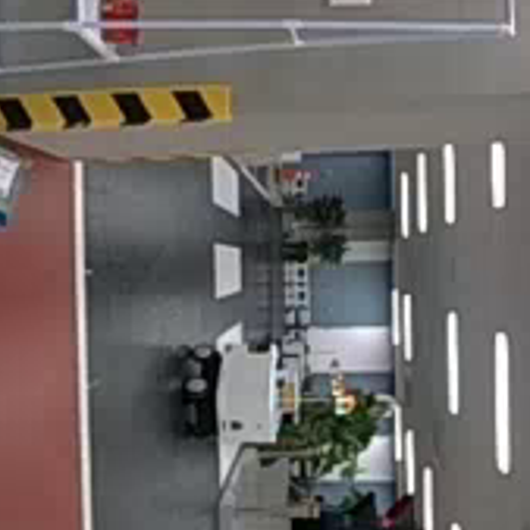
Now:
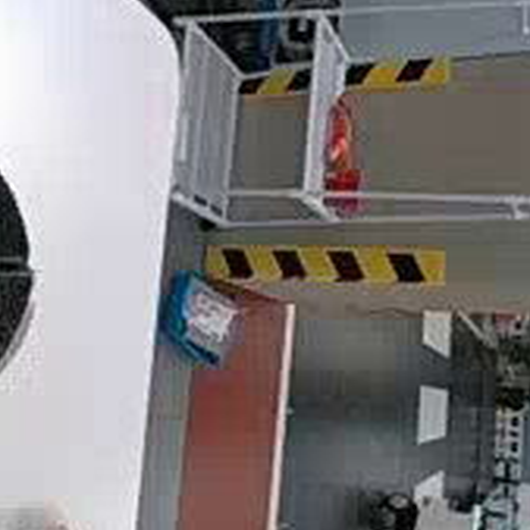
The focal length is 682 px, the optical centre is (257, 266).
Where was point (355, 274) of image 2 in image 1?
[142, 115]
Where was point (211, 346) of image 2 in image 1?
out of view
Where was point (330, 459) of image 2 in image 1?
[133, 317]
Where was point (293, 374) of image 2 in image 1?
[87, 236]
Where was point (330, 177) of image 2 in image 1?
[106, 8]
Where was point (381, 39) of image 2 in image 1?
out of view
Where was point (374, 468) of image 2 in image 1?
[177, 323]
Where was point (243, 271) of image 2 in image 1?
[21, 122]
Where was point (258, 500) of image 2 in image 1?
[66, 360]
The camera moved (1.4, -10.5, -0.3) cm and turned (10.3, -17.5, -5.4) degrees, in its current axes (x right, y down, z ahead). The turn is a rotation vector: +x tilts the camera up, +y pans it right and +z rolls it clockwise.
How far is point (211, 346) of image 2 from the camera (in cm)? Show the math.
Same point in image 1: out of view, so can't triangulate
Depth ≈ 213.8 cm
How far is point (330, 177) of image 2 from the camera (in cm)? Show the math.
Same point in image 1: (106, 8)
Lens distortion: small
Without the rotation = (106, 8) rotated by (-10.3, 17.5, 5.4) degrees = (337, 141)
Parallax in y = 141 − 177 = -36 px
Pixels from centre = 141 − 266 = -125 px
Depth = (focal length × move down − pixels from centre × move ahead) ÷ parallax = (682 × (-10.5) − (-125) × (-0.3)) ÷ (-36) = (-7161 − 37.5) ÷ (-36) = -7198.5 ÷ (-36) = 200.0 cm
